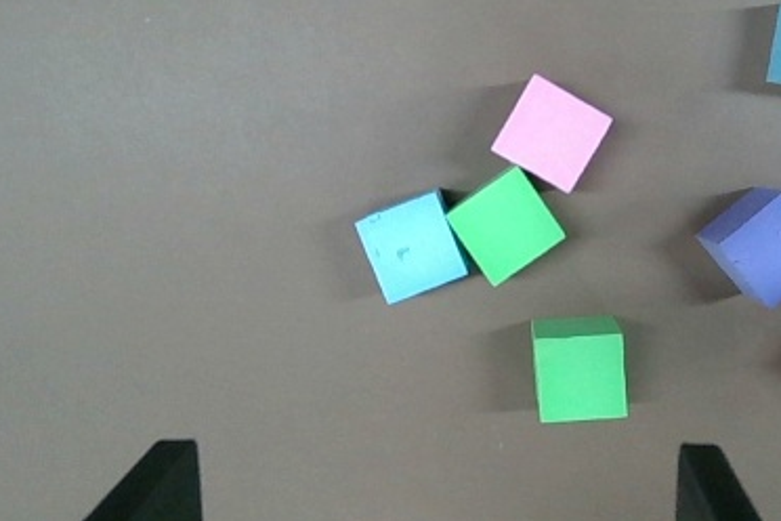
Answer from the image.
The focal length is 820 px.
Operator: The purple block seen at (765, 242) would fall on which page of a book spread, left or right, if the image is printed as-is?
Robot: right
Operator: With left and right reversed by mistake, which of the purple block seen at (765, 242) or the green block seen at (504, 223) would be picked as 'the one on the right'?
Robot: the green block
Operator: If you stood beside the camera facing the same way as the lens, which side is the pink block seen at (551, 137) on, right or left?
Robot: right
